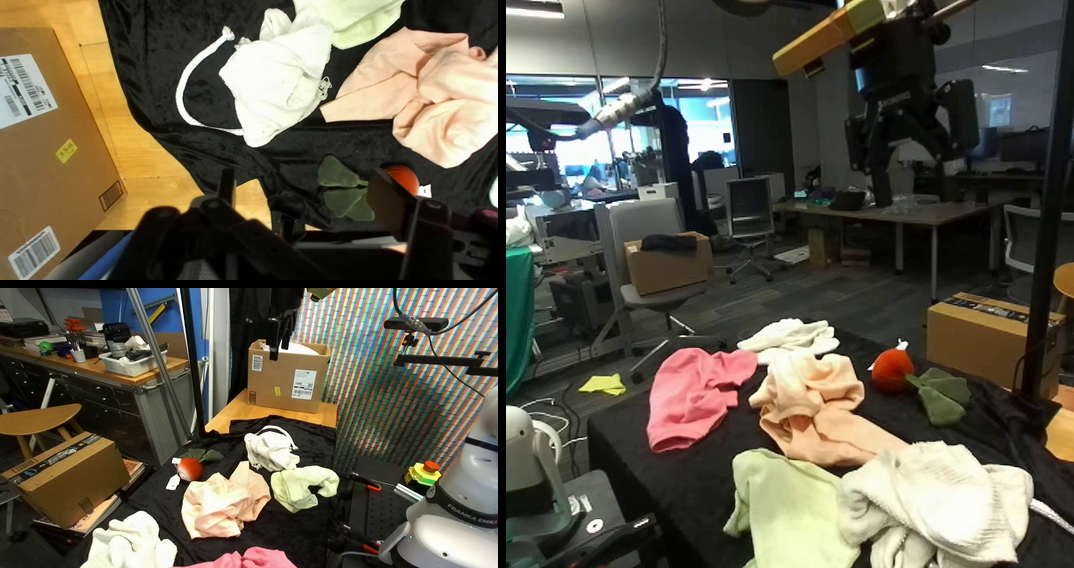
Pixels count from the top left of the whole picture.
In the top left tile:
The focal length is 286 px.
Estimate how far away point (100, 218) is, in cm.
60.7
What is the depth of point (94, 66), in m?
0.587
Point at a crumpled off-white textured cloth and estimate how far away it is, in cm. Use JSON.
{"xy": [276, 83], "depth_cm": 46.8}
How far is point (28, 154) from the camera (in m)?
0.472
